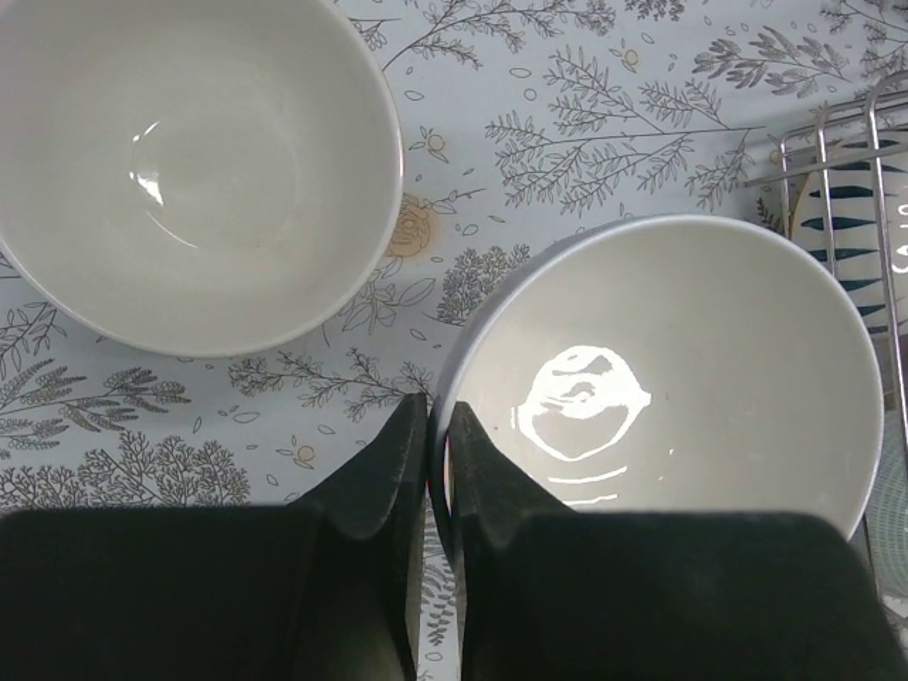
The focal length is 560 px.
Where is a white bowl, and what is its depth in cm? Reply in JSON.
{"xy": [676, 362], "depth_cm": 17.6}
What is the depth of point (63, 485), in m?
0.232
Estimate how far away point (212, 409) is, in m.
0.246
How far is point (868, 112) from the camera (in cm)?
25.1
